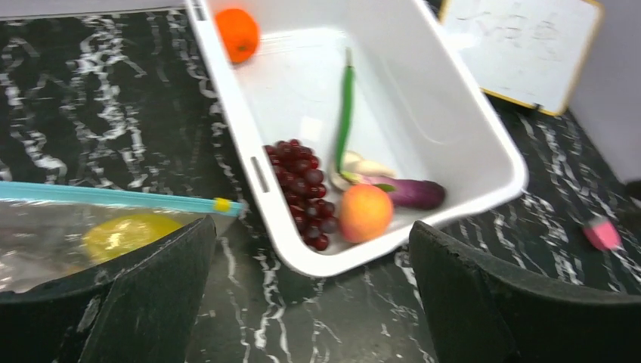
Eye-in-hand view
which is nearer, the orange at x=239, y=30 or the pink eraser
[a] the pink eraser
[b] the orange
[b] the orange
